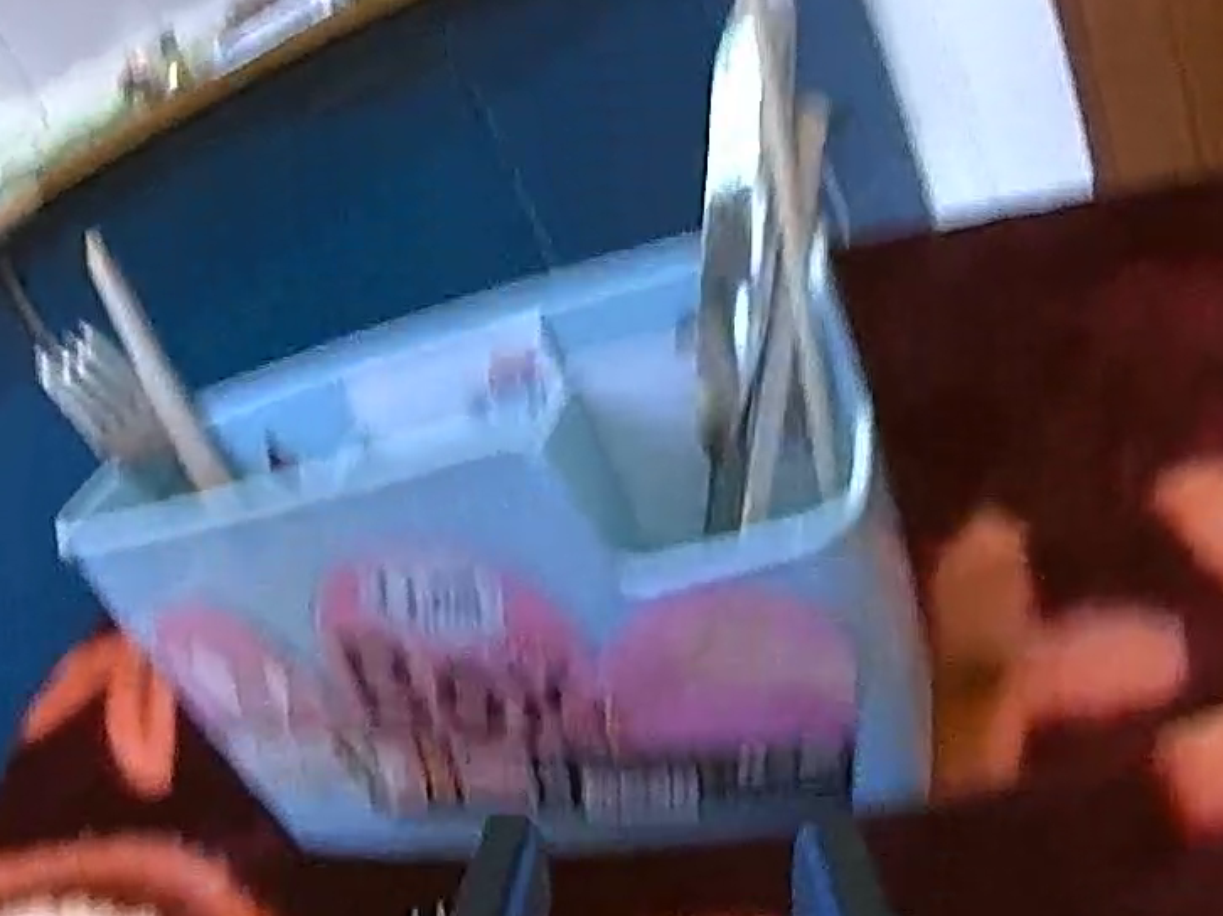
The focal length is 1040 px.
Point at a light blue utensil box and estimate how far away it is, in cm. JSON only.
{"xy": [469, 610], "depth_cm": 20.1}
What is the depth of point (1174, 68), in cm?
110.2
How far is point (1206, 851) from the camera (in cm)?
17.9
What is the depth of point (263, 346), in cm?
80.6
